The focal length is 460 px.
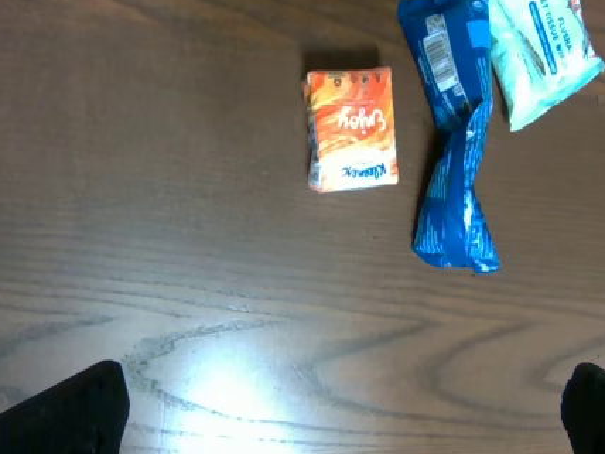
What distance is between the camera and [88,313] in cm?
29.8

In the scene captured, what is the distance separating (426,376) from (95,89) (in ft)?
0.983

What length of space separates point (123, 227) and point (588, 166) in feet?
1.137

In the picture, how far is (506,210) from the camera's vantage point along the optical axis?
0.340 m

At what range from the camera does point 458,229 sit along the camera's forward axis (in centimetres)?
28.9

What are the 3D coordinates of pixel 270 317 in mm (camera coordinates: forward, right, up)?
(319, -21, -62)

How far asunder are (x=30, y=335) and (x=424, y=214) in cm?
26.2

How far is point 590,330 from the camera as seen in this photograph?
0.367m

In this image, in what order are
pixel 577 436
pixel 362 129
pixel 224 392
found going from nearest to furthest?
pixel 577 436, pixel 362 129, pixel 224 392

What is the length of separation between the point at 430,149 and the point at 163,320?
0.710 ft

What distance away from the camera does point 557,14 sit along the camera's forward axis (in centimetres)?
27.8

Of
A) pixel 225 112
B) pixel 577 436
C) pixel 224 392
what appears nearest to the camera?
pixel 577 436

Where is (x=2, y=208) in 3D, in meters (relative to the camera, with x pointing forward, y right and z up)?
(0.282, -0.174, 0.011)

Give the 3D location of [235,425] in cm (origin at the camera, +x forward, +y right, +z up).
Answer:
(32.4, -4.6, -13.8)

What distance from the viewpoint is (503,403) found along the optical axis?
361 millimetres

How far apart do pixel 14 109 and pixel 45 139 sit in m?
0.022

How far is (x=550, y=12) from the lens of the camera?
27.8 centimetres

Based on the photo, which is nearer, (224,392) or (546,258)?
(224,392)

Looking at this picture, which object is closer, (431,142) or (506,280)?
(431,142)

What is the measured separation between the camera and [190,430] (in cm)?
31.9

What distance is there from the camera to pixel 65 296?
294mm

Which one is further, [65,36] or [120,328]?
[120,328]

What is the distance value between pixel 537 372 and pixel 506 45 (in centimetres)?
25.8
